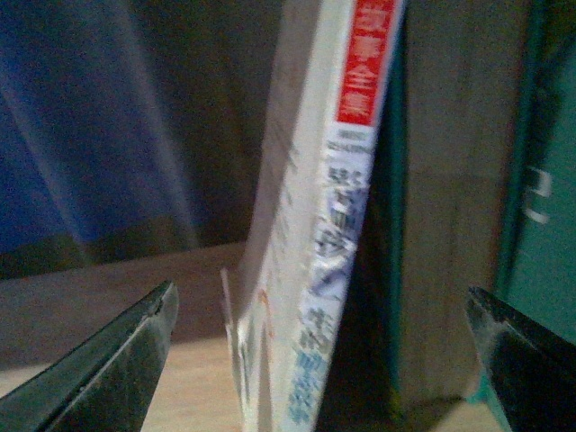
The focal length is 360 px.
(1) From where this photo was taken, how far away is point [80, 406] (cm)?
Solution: 6.3 cm
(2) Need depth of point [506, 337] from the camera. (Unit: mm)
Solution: 84 mm
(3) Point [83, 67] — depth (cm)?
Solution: 39.9 cm
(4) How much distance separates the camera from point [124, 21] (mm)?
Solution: 384 mm
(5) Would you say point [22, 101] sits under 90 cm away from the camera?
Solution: Yes
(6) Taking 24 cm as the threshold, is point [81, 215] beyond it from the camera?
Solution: Yes
